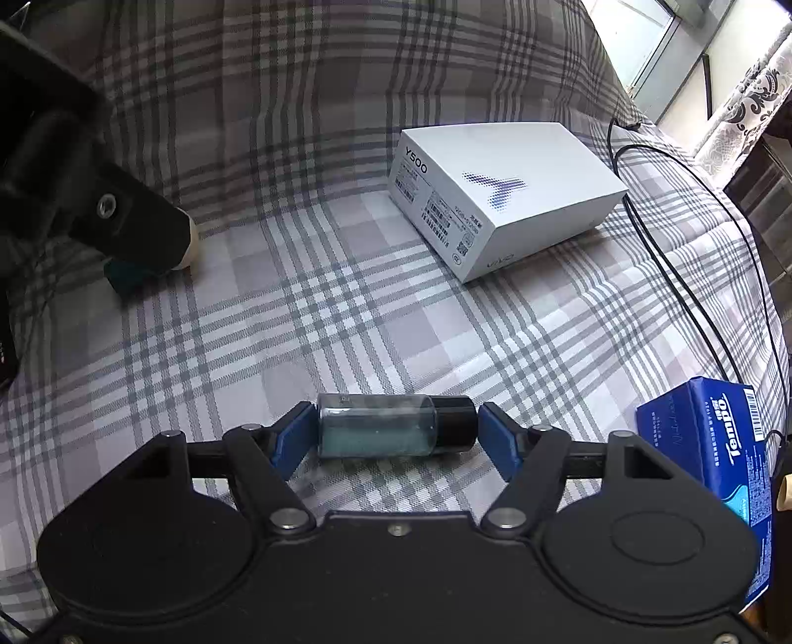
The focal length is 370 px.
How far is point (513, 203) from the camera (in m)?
0.19
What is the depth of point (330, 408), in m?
0.12
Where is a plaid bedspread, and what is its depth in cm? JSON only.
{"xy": [265, 117], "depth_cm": 18.6}
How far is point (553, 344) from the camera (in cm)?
21.4
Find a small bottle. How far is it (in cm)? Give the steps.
Location: (364, 425)
Endpoints: (397, 395), (397, 456)
Span in the image = 456 - 395 = 61 px
Actual span ~ 2.2 cm
Depth = focal length * actual span / span in the image = 370 * 2.2 / 61 = 13.3 cm
